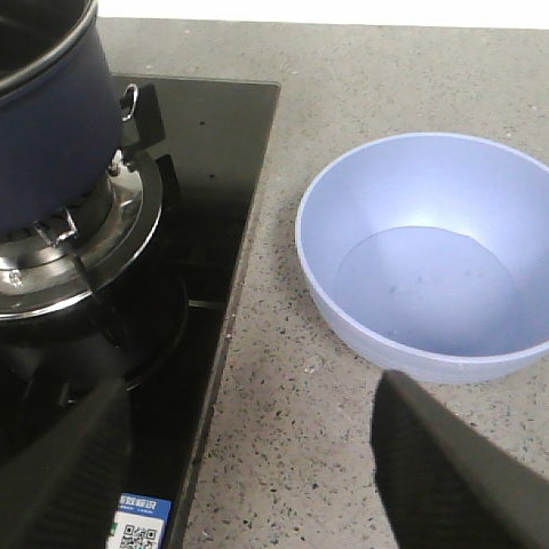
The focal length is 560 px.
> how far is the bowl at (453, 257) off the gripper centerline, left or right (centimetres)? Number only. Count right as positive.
12.7
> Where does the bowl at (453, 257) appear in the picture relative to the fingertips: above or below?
above
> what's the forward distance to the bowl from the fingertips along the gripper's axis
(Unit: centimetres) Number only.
23.1
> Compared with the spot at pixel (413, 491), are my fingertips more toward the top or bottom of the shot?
top
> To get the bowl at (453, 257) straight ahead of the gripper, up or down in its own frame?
down
